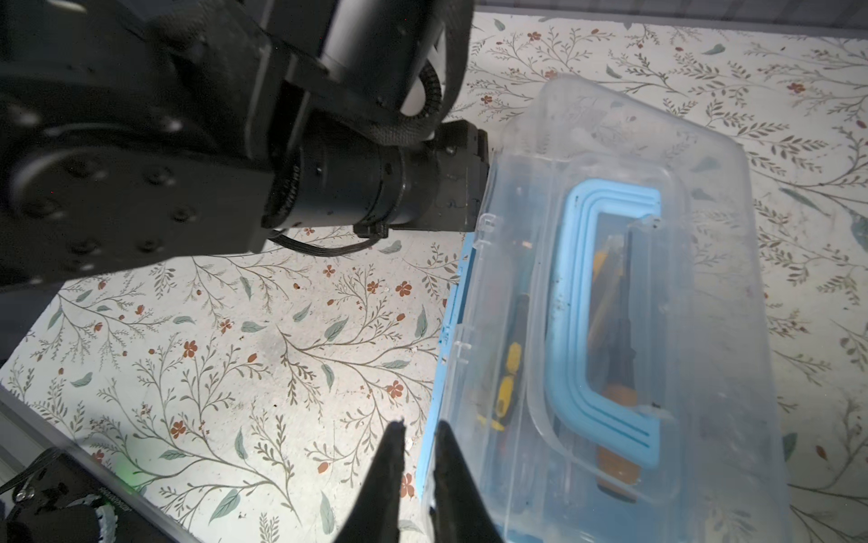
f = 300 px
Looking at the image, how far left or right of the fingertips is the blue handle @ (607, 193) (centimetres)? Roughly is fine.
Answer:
11cm to the right
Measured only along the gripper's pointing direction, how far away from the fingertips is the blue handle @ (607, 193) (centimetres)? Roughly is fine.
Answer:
11cm
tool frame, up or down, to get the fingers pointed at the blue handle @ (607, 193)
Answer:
up
